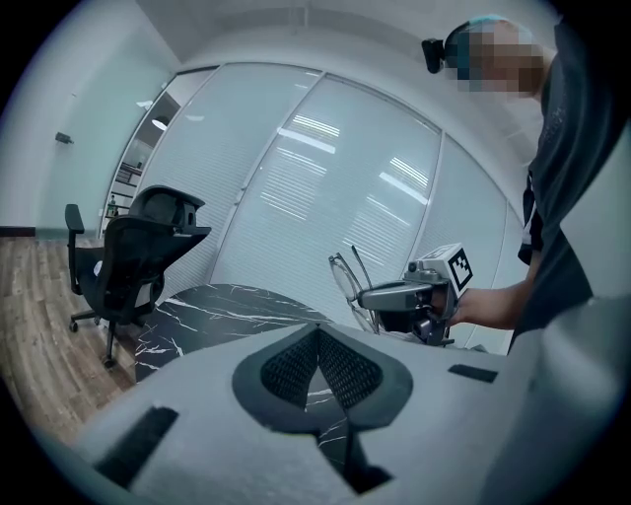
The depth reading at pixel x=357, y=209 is 83 cm.
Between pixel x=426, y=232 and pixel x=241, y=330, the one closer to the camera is pixel x=241, y=330.
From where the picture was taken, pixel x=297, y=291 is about 83 cm away.
